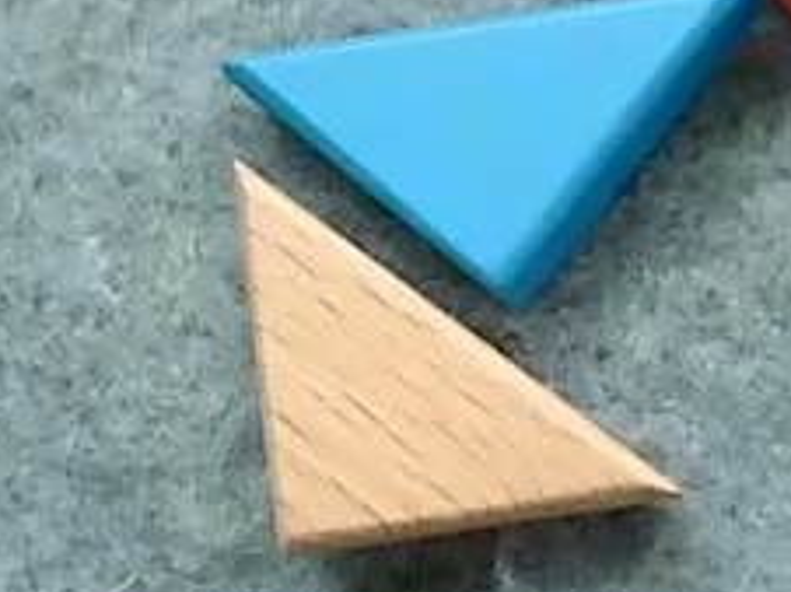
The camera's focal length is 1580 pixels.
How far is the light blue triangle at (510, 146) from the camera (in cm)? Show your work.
Actual size ≈ 2.4 cm
Endpoints: (491, 20), (534, 297)
Size in the image = √((534 - 491)² + (297 - 20)²) = 280 px
Distance from the camera = focal length × actual size / size in the image = 1580 × 2.4 / 280 = 13.5 cm
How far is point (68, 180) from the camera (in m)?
0.15
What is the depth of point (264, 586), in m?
0.14
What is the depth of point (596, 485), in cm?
13.0
